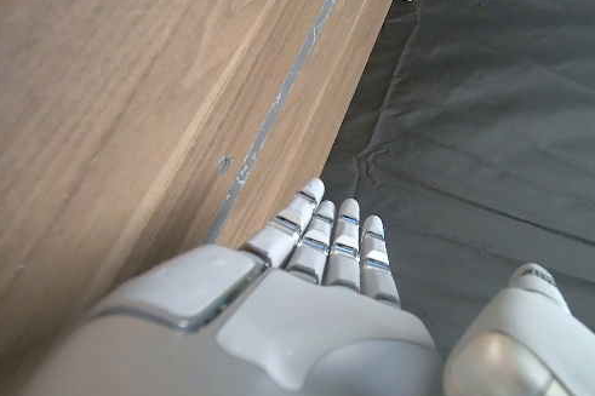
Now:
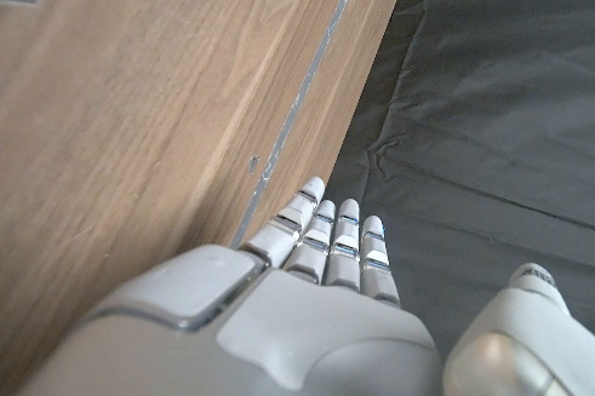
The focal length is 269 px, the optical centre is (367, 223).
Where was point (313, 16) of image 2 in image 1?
[296, 12]
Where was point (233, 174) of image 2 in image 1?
[199, 176]
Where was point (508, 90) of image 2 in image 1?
[499, 100]
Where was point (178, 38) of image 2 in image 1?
[122, 13]
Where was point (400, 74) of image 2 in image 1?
[391, 81]
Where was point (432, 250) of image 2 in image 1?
[421, 260]
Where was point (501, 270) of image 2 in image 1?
[491, 282]
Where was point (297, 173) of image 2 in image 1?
[279, 177]
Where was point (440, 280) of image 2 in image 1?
[429, 292]
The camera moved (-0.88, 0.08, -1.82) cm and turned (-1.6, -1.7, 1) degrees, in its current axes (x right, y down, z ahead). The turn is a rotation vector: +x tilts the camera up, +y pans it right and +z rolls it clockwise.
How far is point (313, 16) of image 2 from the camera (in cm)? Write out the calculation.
In image 1: (296, 12)
Lens distortion: small, but non-square pixels can throw off triangulation
Estimated depth ~ 27.2 cm
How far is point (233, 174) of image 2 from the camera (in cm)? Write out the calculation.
In image 1: (199, 176)
Lens distortion: small
Without the rotation = (199, 176) rotated by (1.6, 1.7, -1) degrees = (208, 172)
Disparity in x = 208 - 233 = -25 px
Pixels from centre = 208 - 367 = -159 px
Depth = (focal length * move right - pixels from centre * move ahead) / disparity = (269 * (-0.88) - (-159) * (-1.82)) / (-25) = (-236.72 - 289.38) / (-25) = -526.1 / (-25) = 21.0 cm
